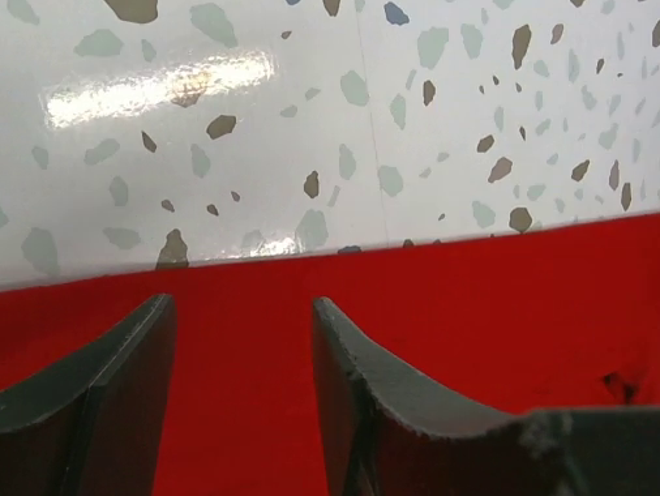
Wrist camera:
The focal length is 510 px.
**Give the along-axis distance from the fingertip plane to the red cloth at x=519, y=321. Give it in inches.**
3.2 inches.

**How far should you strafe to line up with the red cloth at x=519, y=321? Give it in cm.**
Right 16.6 centimeters.

